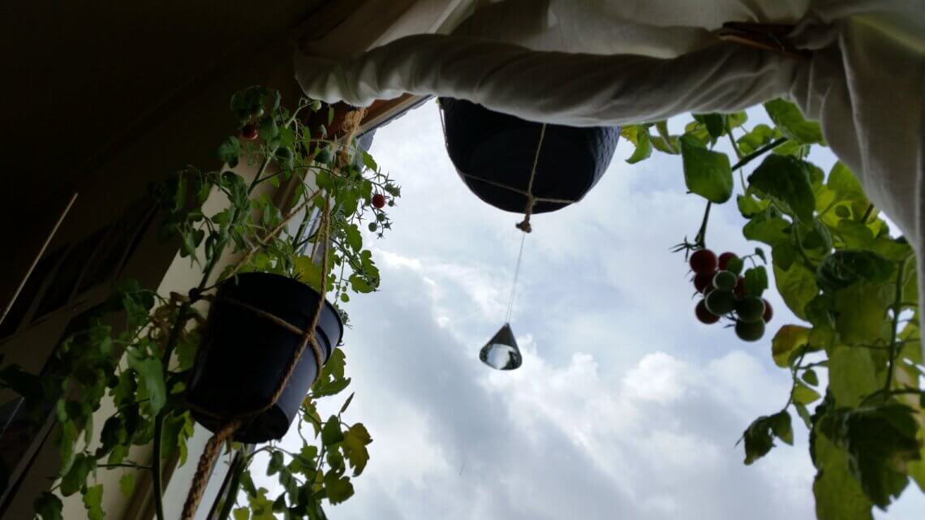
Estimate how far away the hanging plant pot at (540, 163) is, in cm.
74.8
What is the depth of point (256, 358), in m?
0.73
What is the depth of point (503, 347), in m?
0.75
